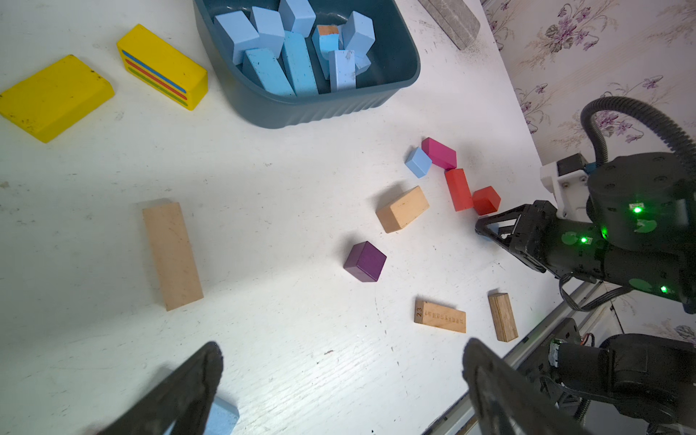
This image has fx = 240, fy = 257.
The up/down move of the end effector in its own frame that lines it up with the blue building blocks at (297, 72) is 3.8 inches up.
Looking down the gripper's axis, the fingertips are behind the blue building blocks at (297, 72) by 9.9 inches.
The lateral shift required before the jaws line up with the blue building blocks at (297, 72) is 2.1 inches to the left.
